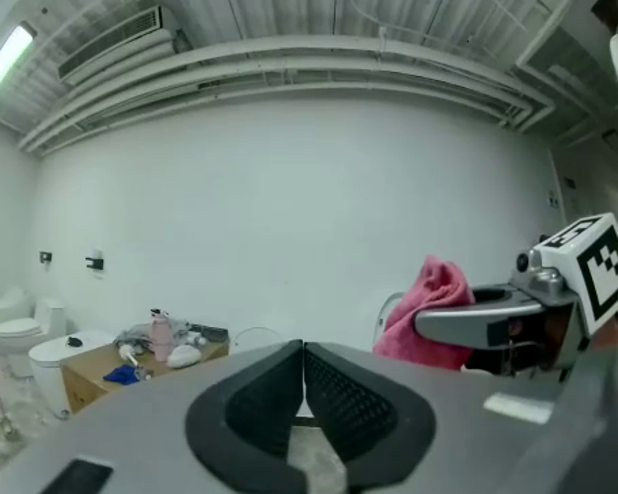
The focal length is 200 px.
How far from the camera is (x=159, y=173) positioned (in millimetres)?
1399

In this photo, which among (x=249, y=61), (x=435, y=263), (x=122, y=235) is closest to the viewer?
(x=435, y=263)

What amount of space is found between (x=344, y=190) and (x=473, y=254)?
3.477 feet

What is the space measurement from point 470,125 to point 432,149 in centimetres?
57.1

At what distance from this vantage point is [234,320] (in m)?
1.283

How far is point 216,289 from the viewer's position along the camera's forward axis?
130.3cm

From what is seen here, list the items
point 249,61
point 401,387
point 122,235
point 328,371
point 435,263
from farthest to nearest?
point 122,235, point 249,61, point 435,263, point 328,371, point 401,387

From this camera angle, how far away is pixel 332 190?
1347 millimetres

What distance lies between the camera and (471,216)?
51.96 inches

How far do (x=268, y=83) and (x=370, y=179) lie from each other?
113.9 cm

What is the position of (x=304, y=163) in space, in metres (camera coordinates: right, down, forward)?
(-0.024, -0.586, 1.370)

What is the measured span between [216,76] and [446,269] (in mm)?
1857

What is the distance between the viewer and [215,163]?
1.391 metres

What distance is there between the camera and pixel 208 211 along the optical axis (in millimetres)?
1355

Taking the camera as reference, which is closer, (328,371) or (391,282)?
(328,371)

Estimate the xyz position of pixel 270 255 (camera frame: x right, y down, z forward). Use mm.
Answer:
(-247, 58, 1315)

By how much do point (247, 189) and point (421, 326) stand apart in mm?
1390

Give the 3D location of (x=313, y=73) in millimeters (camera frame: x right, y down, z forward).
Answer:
(52, -1370, 1329)

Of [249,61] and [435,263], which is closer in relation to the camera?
[435,263]

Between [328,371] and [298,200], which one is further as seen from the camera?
[298,200]

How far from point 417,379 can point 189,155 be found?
1849 mm

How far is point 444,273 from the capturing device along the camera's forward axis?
178 millimetres

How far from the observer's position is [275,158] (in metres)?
1.380
